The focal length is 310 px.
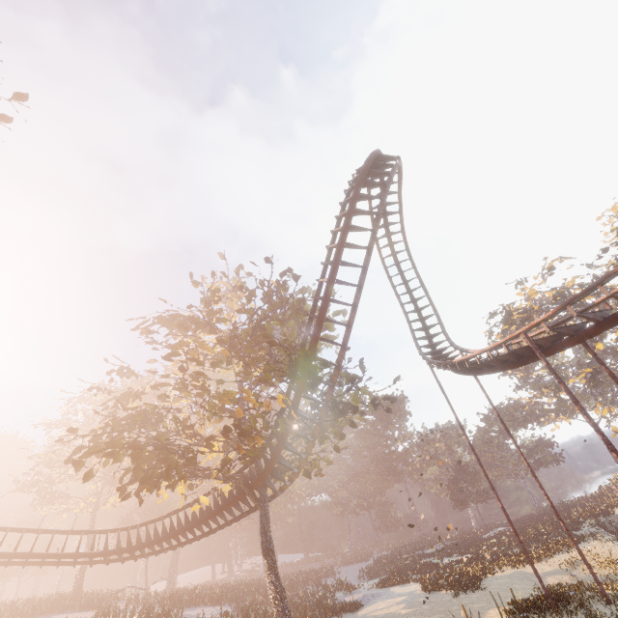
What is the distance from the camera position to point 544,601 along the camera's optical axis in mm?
13516

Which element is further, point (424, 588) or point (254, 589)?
point (254, 589)

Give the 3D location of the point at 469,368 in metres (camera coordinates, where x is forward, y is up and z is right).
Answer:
(15.41, -2.96, 8.02)

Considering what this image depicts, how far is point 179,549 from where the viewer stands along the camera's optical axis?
50.6 meters

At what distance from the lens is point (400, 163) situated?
56.0 ft

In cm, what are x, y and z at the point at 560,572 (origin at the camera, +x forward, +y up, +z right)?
(1928, -1642, 1570)

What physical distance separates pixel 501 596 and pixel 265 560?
13733 mm

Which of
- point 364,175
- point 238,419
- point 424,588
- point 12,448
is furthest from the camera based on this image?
point 12,448

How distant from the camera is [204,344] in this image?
1397 centimetres

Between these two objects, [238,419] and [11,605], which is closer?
[238,419]

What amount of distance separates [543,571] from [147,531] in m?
26.8

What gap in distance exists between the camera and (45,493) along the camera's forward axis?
35.4 m

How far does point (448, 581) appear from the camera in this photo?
21172mm

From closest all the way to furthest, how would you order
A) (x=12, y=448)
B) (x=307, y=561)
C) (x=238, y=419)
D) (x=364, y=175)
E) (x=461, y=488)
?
1. (x=238, y=419)
2. (x=364, y=175)
3. (x=461, y=488)
4. (x=12, y=448)
5. (x=307, y=561)

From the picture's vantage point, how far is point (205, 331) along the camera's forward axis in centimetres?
2306

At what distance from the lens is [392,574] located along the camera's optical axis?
31438 mm

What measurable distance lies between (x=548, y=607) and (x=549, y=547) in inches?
506

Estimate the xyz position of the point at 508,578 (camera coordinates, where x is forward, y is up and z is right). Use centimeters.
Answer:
(2005, -1751, 1294)

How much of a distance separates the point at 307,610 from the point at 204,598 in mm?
18498

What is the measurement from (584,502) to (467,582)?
36.7m

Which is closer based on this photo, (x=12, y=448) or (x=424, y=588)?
(x=424, y=588)

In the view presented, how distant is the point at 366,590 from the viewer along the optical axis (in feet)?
92.9

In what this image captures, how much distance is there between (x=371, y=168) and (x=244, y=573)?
96895mm
